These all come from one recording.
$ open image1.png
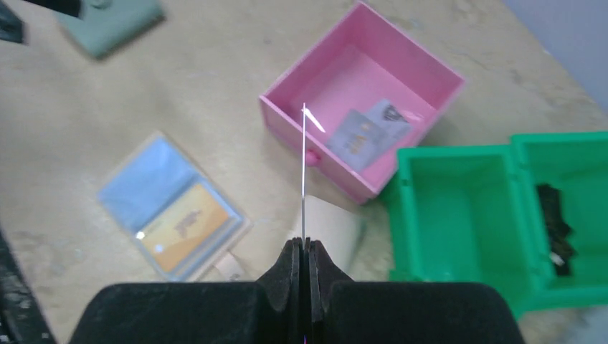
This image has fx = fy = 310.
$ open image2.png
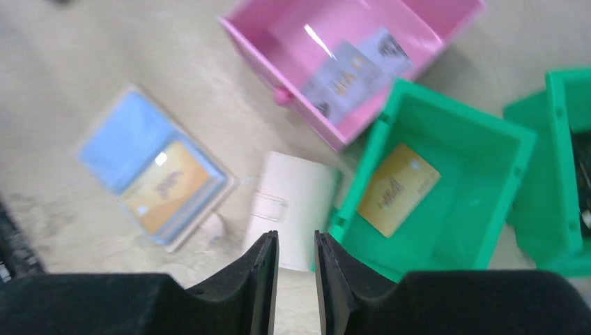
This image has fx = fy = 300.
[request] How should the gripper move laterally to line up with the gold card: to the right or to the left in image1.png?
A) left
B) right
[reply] A) left
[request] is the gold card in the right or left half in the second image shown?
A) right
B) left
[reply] A) right
